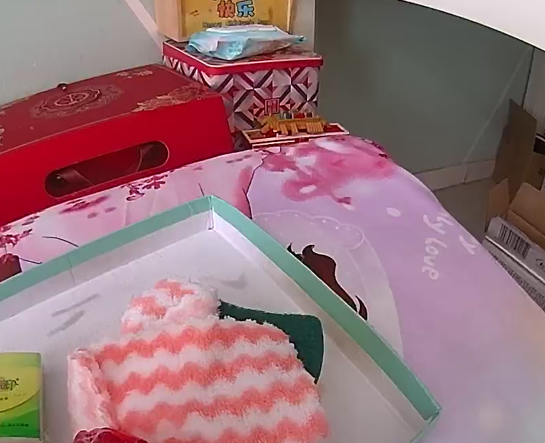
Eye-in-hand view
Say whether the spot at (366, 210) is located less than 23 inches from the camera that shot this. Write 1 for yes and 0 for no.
1
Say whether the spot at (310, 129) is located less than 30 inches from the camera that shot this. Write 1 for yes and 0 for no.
1
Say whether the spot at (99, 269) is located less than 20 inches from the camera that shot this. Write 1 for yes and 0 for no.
1
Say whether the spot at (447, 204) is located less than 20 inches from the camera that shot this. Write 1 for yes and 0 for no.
0
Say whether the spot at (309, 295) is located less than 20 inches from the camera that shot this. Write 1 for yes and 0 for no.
1
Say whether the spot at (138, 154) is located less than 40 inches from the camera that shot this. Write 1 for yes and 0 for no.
1
